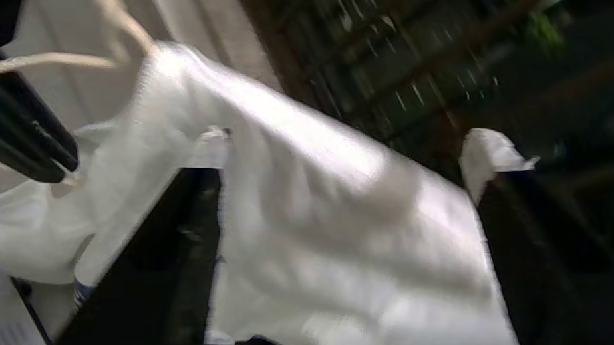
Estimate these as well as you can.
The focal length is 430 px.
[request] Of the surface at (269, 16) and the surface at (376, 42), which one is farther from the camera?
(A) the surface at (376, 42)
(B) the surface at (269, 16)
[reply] B
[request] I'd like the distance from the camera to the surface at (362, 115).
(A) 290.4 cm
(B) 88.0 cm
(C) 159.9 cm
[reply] B
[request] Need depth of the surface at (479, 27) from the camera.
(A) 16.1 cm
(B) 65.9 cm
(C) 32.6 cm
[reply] B
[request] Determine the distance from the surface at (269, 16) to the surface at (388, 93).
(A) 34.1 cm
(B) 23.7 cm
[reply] A
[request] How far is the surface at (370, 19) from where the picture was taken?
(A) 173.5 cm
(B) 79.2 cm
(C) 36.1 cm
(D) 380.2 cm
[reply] B
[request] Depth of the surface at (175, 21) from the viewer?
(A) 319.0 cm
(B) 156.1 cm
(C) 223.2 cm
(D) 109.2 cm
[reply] D
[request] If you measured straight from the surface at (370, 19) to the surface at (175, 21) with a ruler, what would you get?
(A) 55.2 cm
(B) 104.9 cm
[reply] A
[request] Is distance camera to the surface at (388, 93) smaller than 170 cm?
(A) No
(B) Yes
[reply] B
